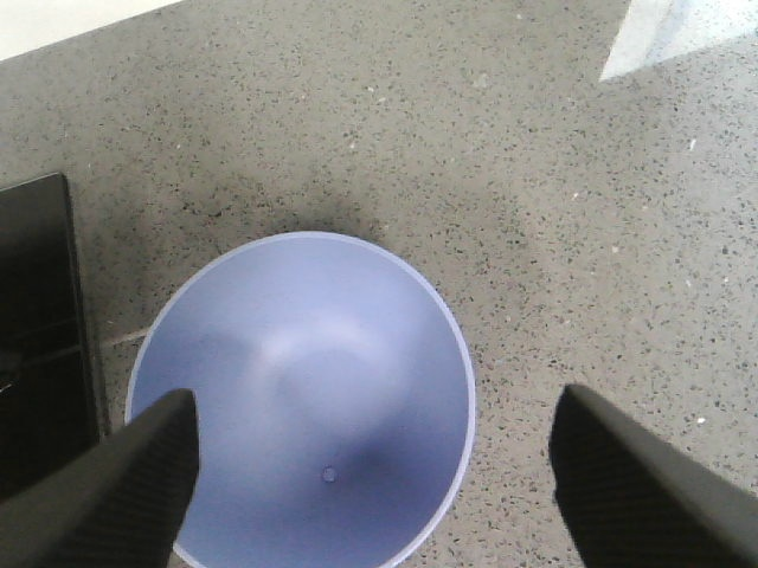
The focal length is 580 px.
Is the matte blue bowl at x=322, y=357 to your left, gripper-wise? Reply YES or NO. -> YES
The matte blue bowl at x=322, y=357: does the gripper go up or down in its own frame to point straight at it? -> down
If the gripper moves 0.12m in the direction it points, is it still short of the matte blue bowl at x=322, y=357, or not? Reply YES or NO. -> YES
